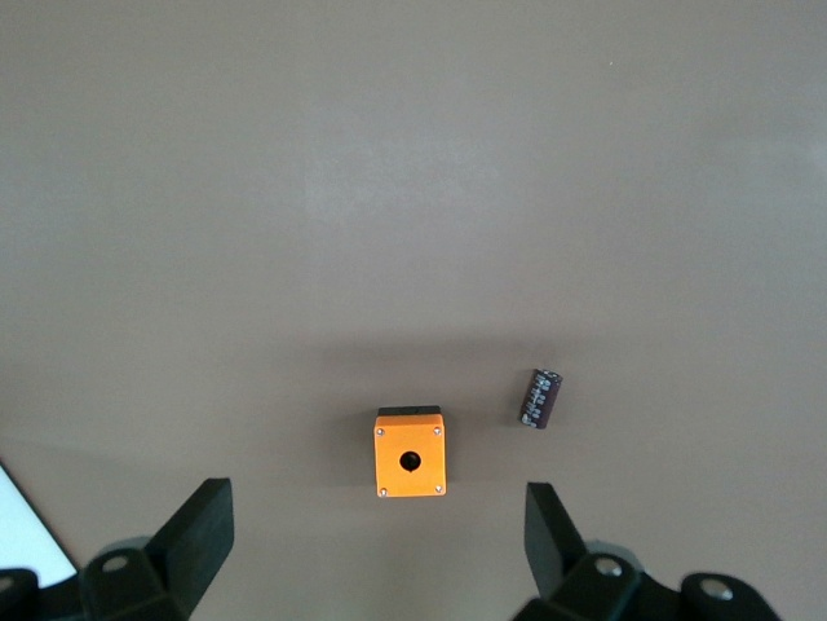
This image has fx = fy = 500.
Side to side, the width of the orange-capped push button is about 7.0 cm.
